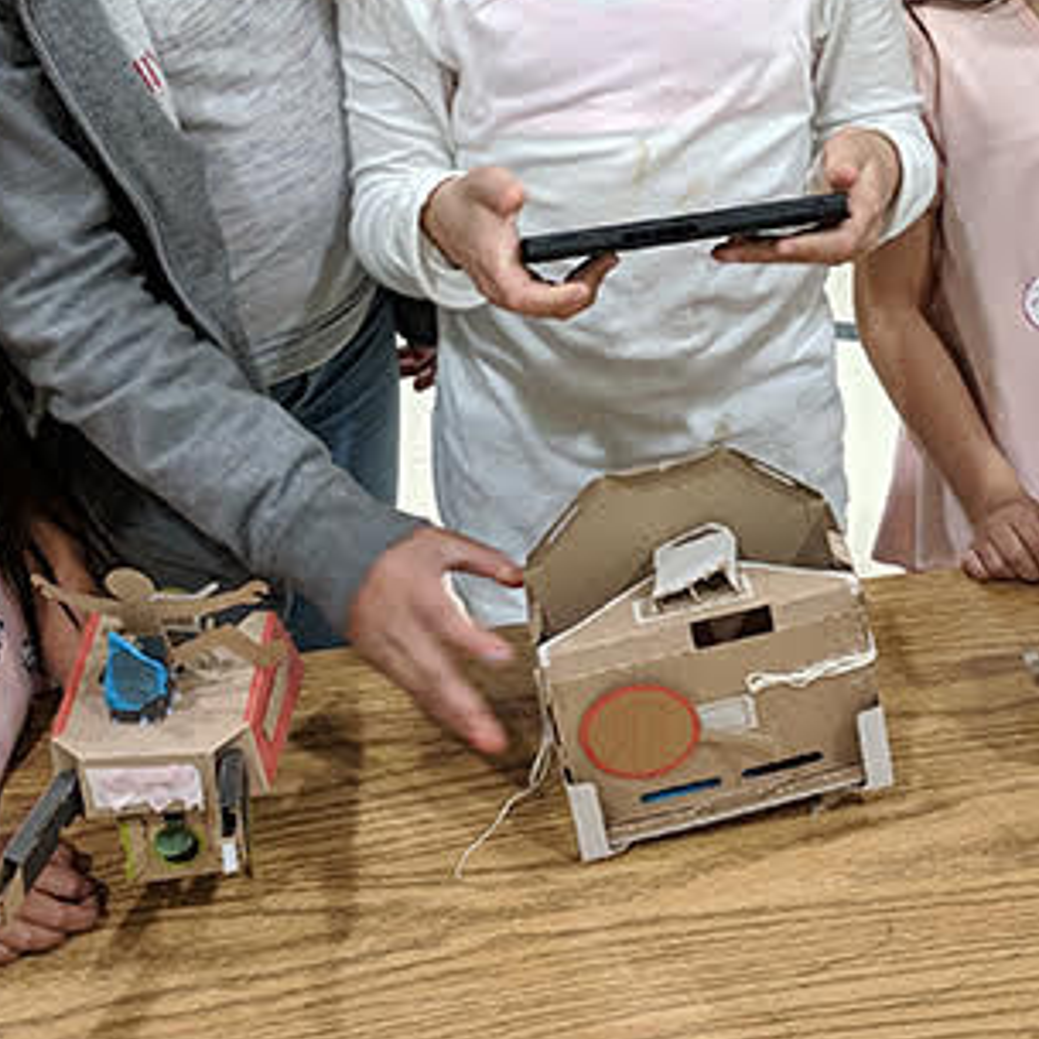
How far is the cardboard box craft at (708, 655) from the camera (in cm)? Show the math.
Opposite edges: (661, 465), (747, 819)
Actual span ≈ 19.6 cm
Span in the image = √((747 - 661)² + (819 - 465)²) = 364 px
Focal length ≈ 1890 px
Distance from the camera = focal length × actual span / span in the image = 1890 × 19.6 / 364 = 101.8 cm
